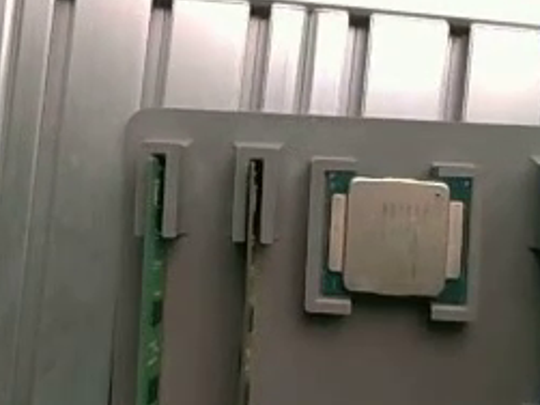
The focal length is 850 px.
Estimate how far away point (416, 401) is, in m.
0.327
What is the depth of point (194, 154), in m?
0.335
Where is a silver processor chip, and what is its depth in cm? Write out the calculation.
Location: (394, 214)
Edges: (393, 296), (399, 179)
Apparent span = √((399 − 393)² + (296 − 179)²) = 117 px
Real span ≈ 4.3 cm
Depth = focal length × real span ÷ apparent span = 850 × 4.3 ÷ 117 = 31.2 cm
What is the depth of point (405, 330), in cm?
32.7
